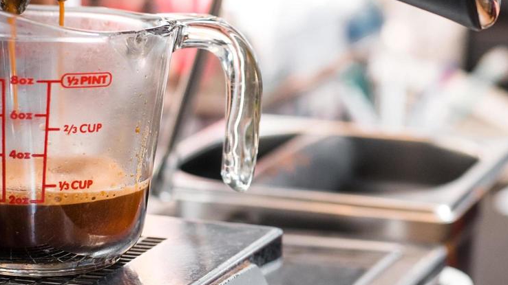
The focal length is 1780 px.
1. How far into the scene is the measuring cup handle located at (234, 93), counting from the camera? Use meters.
0.600 m
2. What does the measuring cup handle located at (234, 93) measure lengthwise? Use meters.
0.058 m
